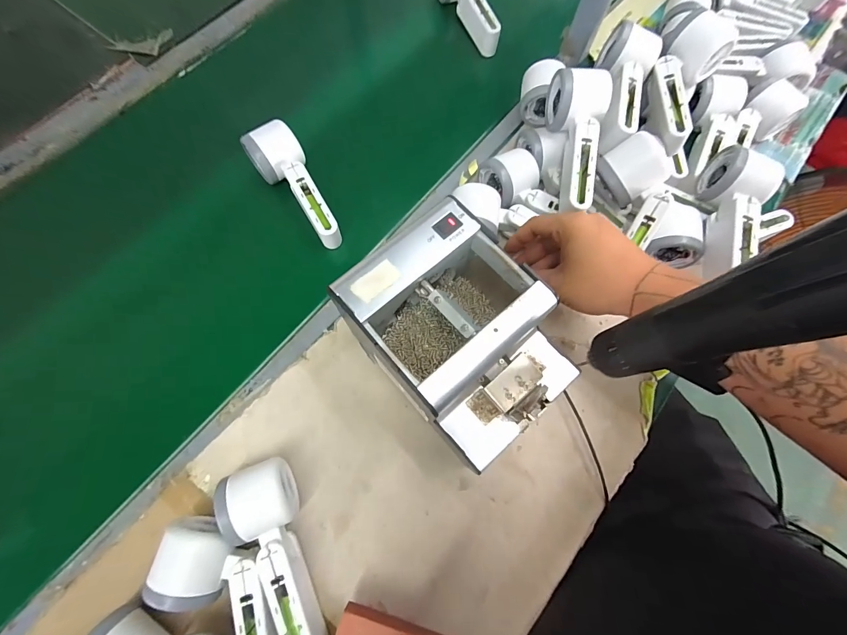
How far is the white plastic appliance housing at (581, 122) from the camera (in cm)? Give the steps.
Edge pixels: (588, 68), (560, 212)
True size ≈ 15.7 cm
Size in pixels = √((588 - 560)² + (212 - 68)²) = 147 px
Focal length ≈ 370 px
Depth = focal length × true size / size in pixels = 370 × 15.7 / 147 = 39.5 cm
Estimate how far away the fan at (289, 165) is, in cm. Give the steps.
Edge pixels: (258, 126), (337, 247)
True size ≈ 16.8 cm
Size in pixels = √((337 - 258)² + (247 - 126)²) = 145 px
Depth = focal length × true size / size in pixels = 370 × 16.8 / 145 = 42.9 cm
